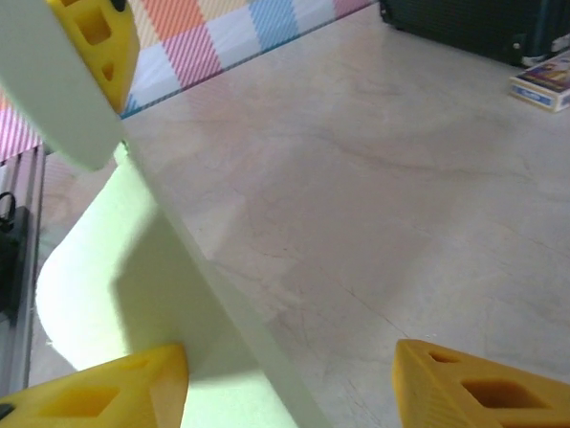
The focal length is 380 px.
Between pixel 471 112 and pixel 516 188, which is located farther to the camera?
pixel 471 112

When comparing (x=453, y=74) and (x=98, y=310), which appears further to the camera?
(x=453, y=74)

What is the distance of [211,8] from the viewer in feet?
2.209

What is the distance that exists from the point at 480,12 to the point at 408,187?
26.1cm

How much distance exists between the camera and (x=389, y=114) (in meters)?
0.440

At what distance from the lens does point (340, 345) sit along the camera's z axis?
9.89 inches

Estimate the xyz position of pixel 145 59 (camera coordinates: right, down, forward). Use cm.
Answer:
(-24.8, -27.5, 67.1)

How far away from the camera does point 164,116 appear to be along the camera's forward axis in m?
0.613

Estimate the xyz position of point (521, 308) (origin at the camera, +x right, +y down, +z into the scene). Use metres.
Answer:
(0.151, 0.060, 0.237)

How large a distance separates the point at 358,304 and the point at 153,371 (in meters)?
0.214

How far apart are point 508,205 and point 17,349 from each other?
1.425 feet

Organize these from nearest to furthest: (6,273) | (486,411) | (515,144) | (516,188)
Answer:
(486,411) < (516,188) < (515,144) < (6,273)

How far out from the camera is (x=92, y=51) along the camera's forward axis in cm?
13.6

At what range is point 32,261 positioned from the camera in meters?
0.414

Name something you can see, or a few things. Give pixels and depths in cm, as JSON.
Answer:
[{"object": "box", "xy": [220, 306], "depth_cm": 8.9}]

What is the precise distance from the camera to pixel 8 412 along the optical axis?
2.40 inches

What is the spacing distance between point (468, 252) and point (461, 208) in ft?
0.154

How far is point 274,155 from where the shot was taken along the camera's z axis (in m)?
0.441
